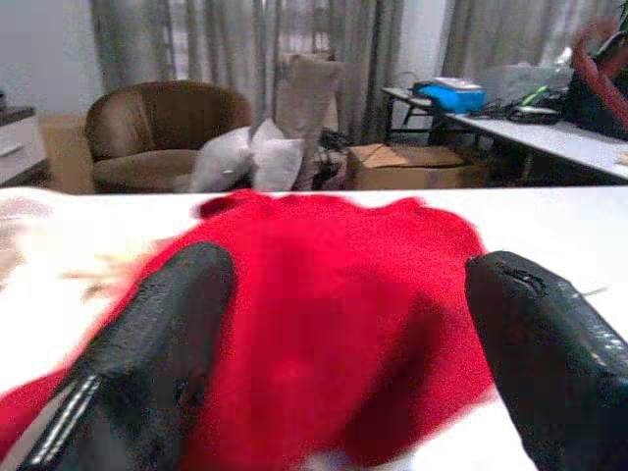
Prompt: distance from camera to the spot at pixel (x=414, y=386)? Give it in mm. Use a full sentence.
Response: The spot at pixel (x=414, y=386) sits 108 millimeters from the camera.

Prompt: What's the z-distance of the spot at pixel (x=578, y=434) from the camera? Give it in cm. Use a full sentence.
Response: The range from the camera to the spot at pixel (x=578, y=434) is 6.2 centimeters.

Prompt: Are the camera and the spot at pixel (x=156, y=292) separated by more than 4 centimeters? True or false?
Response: true

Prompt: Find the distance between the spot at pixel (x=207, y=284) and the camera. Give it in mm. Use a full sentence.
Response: Along the camera's viewing axis, the spot at pixel (x=207, y=284) is 85 millimeters out.

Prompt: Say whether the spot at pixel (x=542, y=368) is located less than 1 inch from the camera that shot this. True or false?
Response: false

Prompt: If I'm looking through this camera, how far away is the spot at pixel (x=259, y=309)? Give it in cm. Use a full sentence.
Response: The range from the camera to the spot at pixel (x=259, y=309) is 10.6 centimeters.

